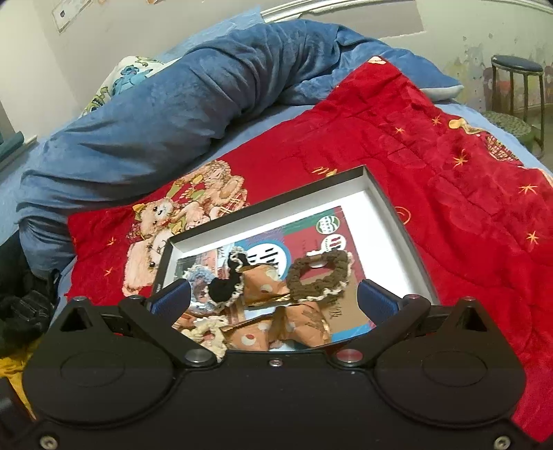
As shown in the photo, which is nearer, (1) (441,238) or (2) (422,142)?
(1) (441,238)

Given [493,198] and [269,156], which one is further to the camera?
[269,156]

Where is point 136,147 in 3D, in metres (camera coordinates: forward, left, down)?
(0.579, 0.356, -0.182)

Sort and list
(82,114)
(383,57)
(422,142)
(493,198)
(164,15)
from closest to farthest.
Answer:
(493,198), (422,142), (383,57), (164,15), (82,114)

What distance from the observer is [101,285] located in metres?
0.426

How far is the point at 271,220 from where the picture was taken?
360 mm

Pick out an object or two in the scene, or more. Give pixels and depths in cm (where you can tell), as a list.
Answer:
- stool (516, 82)
- brown scrunchie (318, 280): 24.0 cm
- black scrunchie (225, 289): 27.1 cm
- box (384, 193)
- pouches (300, 323): 20.2 cm

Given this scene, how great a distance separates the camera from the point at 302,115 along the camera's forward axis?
23.78 inches

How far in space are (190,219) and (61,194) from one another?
428mm

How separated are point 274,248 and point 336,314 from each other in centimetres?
12.7

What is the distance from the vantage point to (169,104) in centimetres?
55.9

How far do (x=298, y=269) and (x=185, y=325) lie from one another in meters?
0.150

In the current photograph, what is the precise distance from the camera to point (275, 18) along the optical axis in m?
0.857

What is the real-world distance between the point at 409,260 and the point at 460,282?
62 millimetres

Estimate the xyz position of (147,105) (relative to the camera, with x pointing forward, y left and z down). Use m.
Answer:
(0.547, 0.321, -0.282)

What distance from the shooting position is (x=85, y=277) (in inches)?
18.28

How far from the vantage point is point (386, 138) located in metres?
0.404

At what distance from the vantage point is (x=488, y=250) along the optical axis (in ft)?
0.658
